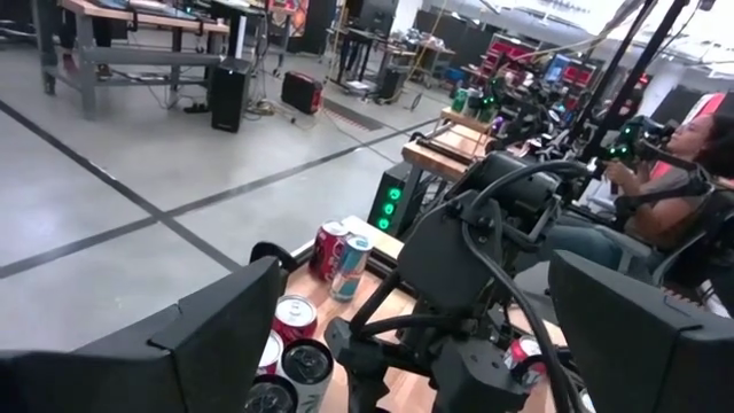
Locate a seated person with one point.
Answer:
(677, 172)

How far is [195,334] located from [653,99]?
561.3 cm

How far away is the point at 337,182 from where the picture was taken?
10.692ft

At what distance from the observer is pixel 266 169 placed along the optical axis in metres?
3.11

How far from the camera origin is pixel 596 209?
1.93 m

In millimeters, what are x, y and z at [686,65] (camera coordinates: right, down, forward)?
(3592, -1626, 4161)

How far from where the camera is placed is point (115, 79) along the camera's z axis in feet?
10.01

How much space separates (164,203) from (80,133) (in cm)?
108.1

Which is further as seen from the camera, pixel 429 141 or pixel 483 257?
pixel 429 141

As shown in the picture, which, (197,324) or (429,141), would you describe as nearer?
(197,324)

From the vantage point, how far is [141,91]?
12.313ft

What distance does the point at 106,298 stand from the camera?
1.59 metres

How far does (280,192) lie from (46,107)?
77.11 inches

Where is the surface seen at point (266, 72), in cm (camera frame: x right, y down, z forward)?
(-144.8, -192.8, 522.0)

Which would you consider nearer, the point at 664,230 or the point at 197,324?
the point at 197,324

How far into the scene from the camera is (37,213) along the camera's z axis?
1.90m

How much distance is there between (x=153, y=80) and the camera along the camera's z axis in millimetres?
3286

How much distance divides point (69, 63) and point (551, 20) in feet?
16.95
